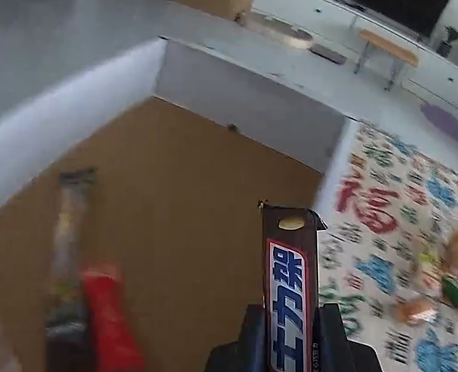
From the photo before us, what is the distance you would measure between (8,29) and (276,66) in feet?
5.92

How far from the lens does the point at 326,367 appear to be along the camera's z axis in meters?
0.08

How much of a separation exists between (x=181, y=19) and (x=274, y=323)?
2.71 metres

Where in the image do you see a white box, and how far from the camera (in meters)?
(6, 191), 0.331 meters

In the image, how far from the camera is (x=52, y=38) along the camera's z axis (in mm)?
1870

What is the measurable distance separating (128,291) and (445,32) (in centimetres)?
300.8

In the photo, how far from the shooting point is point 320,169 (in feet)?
1.66

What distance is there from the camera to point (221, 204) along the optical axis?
41.8 cm

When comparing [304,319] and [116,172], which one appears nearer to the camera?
[304,319]

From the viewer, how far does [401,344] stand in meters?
0.33

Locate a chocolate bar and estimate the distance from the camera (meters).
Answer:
[290, 307], 0.109 meters

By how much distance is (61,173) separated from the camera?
0.38 meters

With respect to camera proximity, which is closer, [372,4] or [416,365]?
[416,365]

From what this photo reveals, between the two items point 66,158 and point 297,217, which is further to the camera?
point 66,158

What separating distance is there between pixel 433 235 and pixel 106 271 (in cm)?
45.3

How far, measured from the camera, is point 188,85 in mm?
523

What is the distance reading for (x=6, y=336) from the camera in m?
0.24

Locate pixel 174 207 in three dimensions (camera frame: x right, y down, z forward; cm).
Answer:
(-6.0, 2.4, 39.7)

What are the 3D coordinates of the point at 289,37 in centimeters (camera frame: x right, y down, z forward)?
(41.2, -111.2, 250.2)
